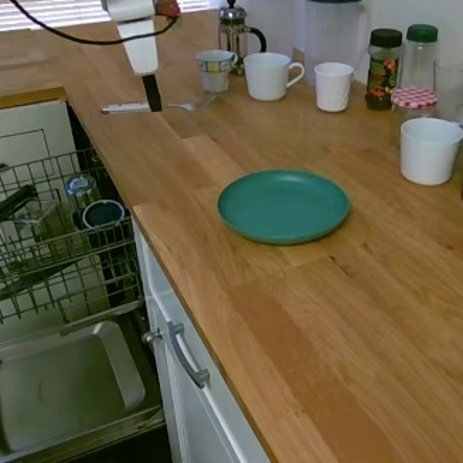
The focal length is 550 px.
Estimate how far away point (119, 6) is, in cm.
76.6
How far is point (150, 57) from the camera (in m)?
0.799
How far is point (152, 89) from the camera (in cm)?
91.5
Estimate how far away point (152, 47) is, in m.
0.792
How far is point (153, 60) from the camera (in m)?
0.802
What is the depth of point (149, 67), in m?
0.806
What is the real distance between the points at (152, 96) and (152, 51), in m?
0.138
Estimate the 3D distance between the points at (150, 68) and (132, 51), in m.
0.035
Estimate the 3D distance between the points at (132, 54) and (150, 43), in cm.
3.1
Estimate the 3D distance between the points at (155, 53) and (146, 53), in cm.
1.2
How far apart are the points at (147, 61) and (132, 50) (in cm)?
2.6
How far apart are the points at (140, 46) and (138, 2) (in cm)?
5.9
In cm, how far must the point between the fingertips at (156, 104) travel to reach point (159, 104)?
1.2
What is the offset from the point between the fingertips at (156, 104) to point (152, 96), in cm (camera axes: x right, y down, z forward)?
-0.2, -0.7, -2.3
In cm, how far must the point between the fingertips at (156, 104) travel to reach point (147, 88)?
4.2
